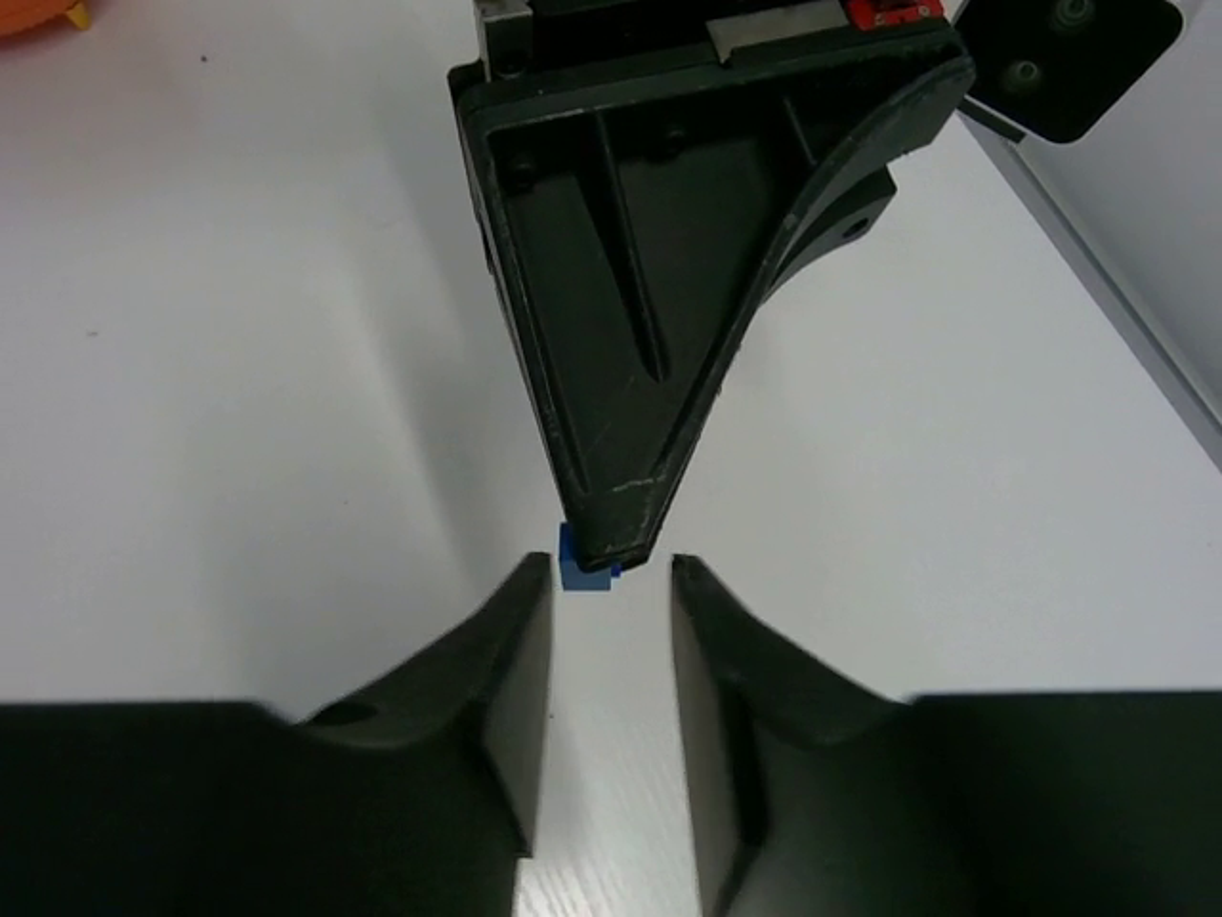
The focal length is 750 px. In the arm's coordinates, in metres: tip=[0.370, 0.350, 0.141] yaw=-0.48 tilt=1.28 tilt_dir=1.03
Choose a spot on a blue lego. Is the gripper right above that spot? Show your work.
Blue lego: pixel (575, 581)
Going straight down, the gripper lands at: (610, 577)
Offset right in the picture ≈ -0.008 m
Offset up in the picture ≈ -0.003 m
Picture right, in the arm's axes = (cos(yaw), sin(yaw)) = (cos(-0.48), sin(-0.48)) = (0.887, -0.462)
Picture up, in the arm's axes = (-sin(yaw), cos(yaw)) = (0.462, 0.887)
Move = offset right × picture right + offset up × picture up = -0.008 × (0.887, -0.462) + (-0.003) × (0.462, 0.887) = (-0.008, 0.001) m
Target = tip + move = (0.370, 0.350) + (-0.008, 0.001) = (0.362, 0.351) m
Length of the move = √((-0.008)² + 0.001²) = 0.008 m
Lined up (within 0.02 m)? 0.008 < 0.02, so yes
